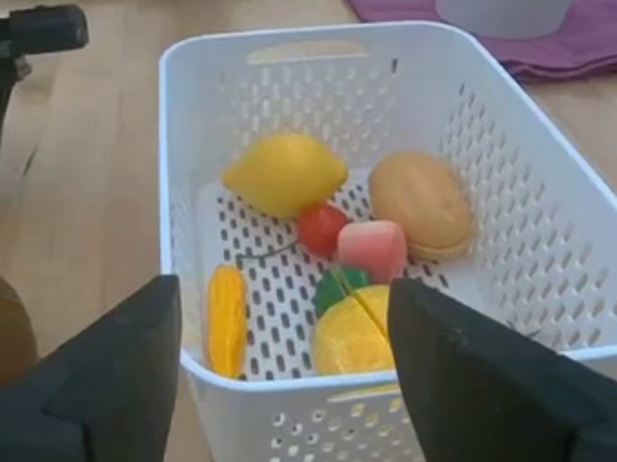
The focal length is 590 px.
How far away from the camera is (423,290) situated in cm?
9.9

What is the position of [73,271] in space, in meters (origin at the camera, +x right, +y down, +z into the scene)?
(-0.118, 0.021, 0.284)

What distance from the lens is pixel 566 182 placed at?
9.17 inches

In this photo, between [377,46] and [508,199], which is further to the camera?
[377,46]

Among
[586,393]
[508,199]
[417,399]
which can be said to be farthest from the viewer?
[508,199]

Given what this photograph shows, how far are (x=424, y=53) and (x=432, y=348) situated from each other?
0.243 m

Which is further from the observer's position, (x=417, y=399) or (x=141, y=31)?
(x=141, y=31)

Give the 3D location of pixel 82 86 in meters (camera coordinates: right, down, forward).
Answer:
(-0.163, -0.105, 0.407)

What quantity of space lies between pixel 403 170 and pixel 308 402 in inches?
6.40

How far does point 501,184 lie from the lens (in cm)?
27.4

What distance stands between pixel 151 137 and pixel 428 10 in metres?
0.272

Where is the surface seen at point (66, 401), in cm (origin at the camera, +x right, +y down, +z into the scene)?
(-2.6, 1.8, 6.1)

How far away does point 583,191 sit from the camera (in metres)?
0.225

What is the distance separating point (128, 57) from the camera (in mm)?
440

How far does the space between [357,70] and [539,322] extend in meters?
0.148

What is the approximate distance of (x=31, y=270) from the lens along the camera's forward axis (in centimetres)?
28.2

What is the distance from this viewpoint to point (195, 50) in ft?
0.917

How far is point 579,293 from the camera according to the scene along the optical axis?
22.8 centimetres

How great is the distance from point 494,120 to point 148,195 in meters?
0.183

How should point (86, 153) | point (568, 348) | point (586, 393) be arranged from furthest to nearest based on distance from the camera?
1. point (86, 153)
2. point (568, 348)
3. point (586, 393)

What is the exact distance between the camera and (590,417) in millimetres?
63

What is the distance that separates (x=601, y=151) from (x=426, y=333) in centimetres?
33.7

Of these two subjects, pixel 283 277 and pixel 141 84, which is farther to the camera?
pixel 141 84
